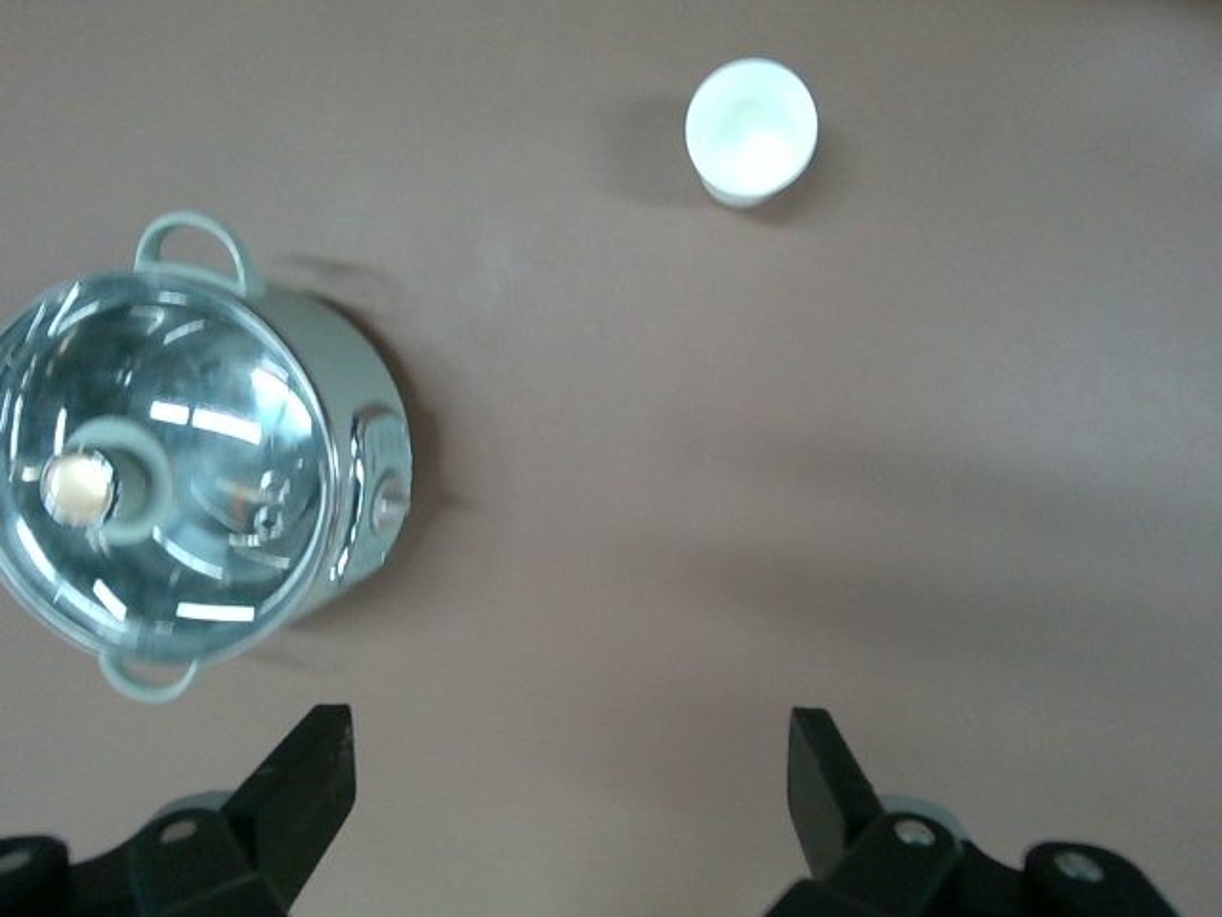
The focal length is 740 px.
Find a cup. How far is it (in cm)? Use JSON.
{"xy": [753, 119], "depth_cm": 46.4}
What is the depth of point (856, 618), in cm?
55.8
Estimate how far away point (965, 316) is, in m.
0.523
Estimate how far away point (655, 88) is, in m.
0.520
